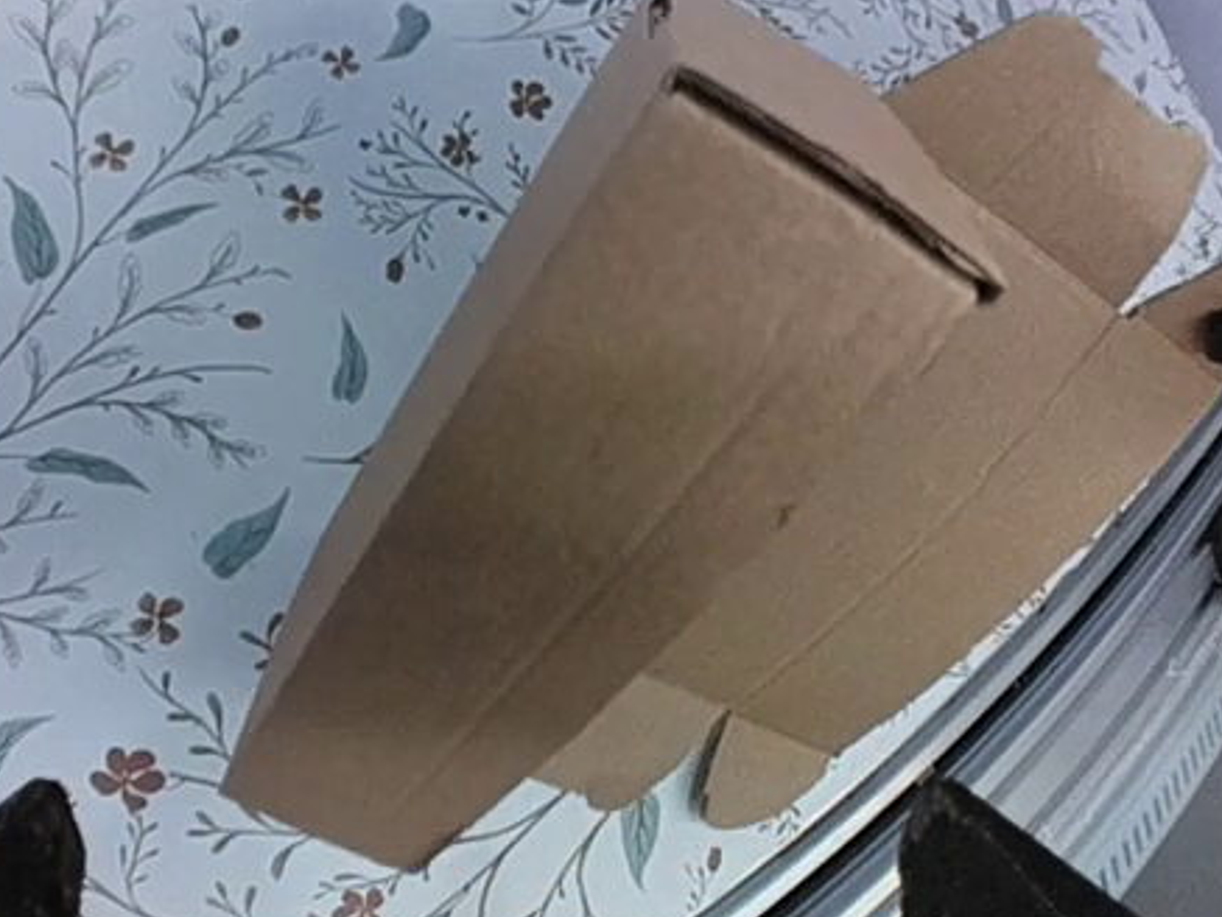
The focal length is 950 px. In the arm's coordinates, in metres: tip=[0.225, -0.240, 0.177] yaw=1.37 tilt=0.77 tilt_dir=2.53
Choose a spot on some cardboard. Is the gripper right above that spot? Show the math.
Cardboard: pixel (736, 250)
Going straight down, the gripper lands at: (264, 698)
Offset right in the picture ≈ 0.023 m
Offset up in the picture ≈ 0.066 m
Picture right, in the arm's axes = (cos(yaw), sin(yaw)) = (cos(1.37), sin(1.37)) = (0.199, 0.980)
Picture up, in the arm's axes = (-sin(yaw), cos(yaw)) = (-0.980, 0.199)
Move = offset right × picture right + offset up × picture up = 0.023 × (0.199, 0.980) + 0.066 × (-0.980, 0.199) = (-0.060, 0.036) m
Target = tip + move = (0.225, -0.240) + (-0.060, 0.036) = (0.165, -0.204) m
Distance to move = √((-0.060)² + 0.036²) = 0.070 m
Lined up (within 0.02 m)? 0.070 ≥ 0.02, so no
